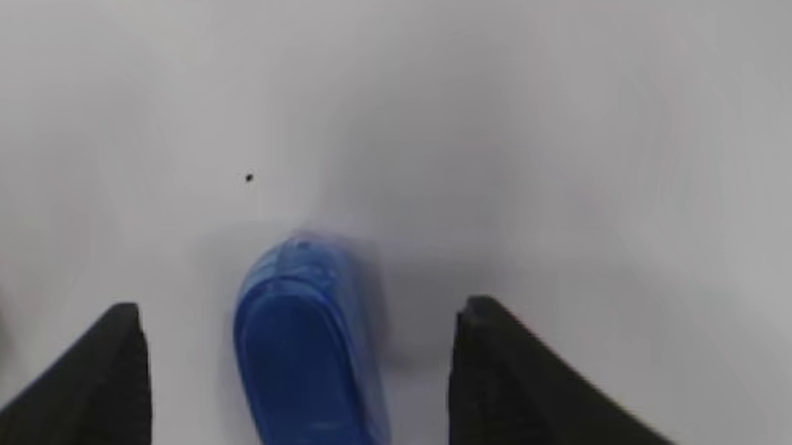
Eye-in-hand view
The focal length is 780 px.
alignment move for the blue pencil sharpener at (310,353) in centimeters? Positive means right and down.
[0.2, 0.5]
